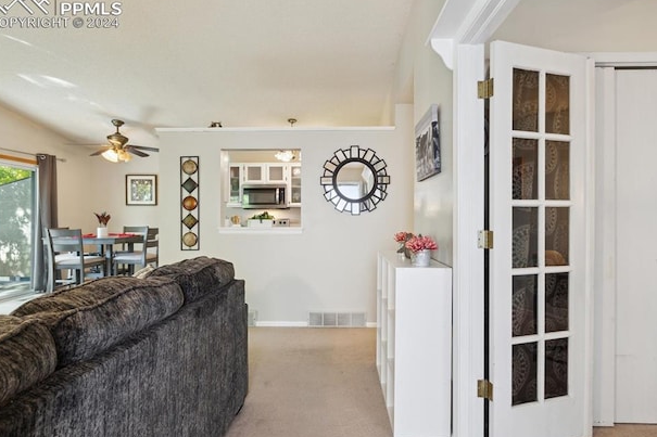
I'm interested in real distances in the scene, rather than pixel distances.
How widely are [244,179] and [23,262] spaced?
11.8 ft

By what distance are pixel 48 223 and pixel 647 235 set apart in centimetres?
713

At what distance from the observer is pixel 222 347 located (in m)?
1.74

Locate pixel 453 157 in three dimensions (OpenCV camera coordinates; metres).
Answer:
(0.65, -0.32, 1.77)

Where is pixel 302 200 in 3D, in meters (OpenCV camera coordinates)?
(-0.29, -0.21, 3.80)

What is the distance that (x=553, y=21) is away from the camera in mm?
1988

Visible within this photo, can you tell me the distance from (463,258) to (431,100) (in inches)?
43.9

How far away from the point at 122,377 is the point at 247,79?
3.61 meters

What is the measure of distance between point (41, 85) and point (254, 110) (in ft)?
8.19

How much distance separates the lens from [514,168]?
1.71 m

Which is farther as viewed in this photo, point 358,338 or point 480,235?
point 358,338

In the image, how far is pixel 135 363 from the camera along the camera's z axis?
3.39 ft

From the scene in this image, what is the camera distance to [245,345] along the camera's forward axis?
2.16 metres

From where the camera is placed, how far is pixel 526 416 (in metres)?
1.67

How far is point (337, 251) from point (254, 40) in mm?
2249

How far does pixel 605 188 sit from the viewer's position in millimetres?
1960

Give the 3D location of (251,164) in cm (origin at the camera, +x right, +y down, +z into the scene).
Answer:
(-142, -100, 629)

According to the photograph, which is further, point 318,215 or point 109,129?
point 109,129

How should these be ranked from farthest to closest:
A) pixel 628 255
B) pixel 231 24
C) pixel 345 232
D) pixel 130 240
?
pixel 130 240, pixel 345 232, pixel 231 24, pixel 628 255

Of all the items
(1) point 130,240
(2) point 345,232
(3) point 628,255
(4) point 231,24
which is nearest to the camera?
(3) point 628,255

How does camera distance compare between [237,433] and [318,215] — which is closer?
[237,433]

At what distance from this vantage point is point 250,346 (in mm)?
3150

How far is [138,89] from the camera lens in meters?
4.17
